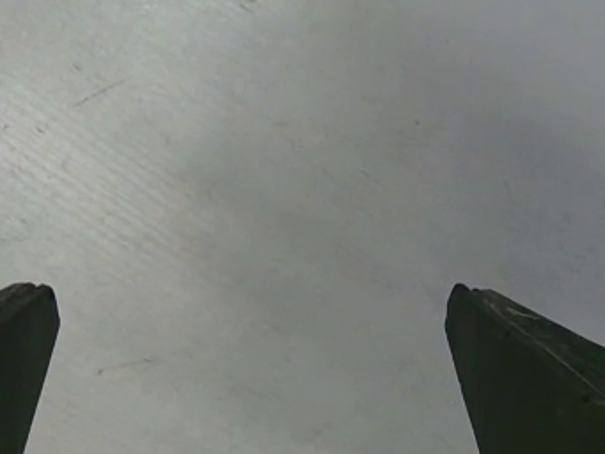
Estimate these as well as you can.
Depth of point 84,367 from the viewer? 243 millimeters
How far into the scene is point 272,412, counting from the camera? 246 millimeters
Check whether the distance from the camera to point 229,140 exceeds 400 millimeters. No
